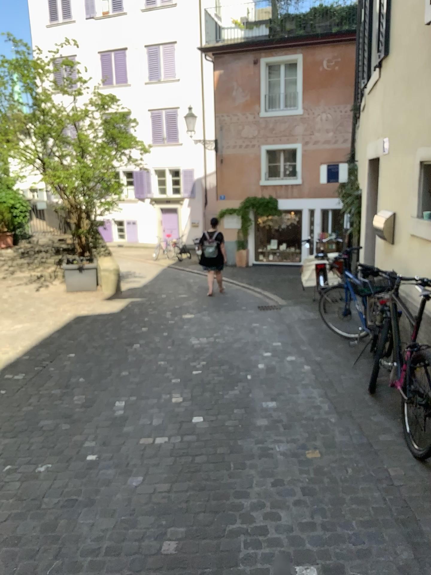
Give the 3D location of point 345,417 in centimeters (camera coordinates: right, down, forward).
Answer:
(96, 98, 358)

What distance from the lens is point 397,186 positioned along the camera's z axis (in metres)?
4.78

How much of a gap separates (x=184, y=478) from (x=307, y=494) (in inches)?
28.6

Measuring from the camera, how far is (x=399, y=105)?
4598 millimetres

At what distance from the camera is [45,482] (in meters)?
2.90

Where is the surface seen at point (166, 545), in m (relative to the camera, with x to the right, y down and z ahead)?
(-0.24, 1.23, 2.29)

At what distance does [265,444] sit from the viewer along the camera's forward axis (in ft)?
10.6

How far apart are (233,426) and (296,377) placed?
1166mm

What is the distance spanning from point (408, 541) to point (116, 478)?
5.36 ft

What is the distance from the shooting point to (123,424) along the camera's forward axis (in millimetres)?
3664

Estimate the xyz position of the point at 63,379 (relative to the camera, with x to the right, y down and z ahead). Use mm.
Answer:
(-1506, 920, 4750)

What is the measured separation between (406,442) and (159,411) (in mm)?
1844

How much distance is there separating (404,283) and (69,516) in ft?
11.1

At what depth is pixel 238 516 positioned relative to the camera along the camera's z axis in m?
2.47

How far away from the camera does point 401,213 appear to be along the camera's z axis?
15.2ft

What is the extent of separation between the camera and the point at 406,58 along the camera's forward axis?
14.4 ft

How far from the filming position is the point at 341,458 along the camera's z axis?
2998mm
